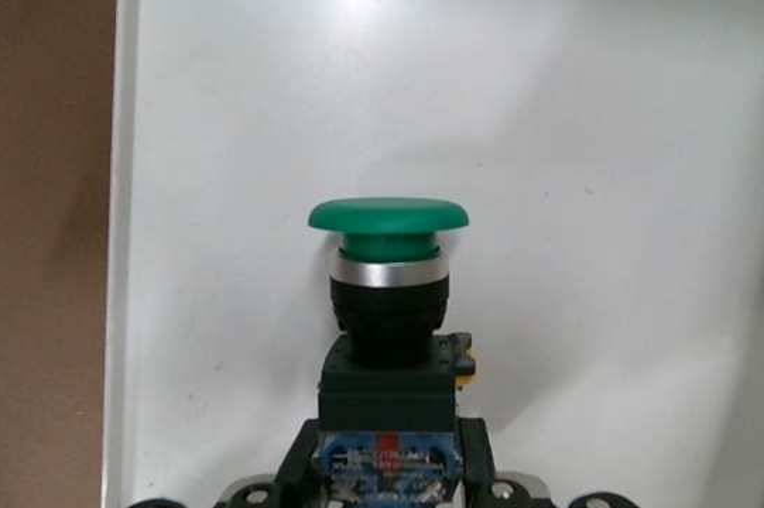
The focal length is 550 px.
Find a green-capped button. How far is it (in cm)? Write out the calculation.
Location: (384, 227)
Opposite edges: (324, 230), (449, 230)
Size in the image = 449 - 324 = 125 px
True size ≈ 2.9 cm
Distance from the camera = focal length × true size / size in the image = 550 × 2.9 / 125 = 12.8 cm
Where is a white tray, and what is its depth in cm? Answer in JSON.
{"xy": [639, 92], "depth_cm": 15.8}
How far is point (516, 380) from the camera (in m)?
0.174
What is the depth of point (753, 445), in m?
0.181
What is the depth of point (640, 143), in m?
0.161
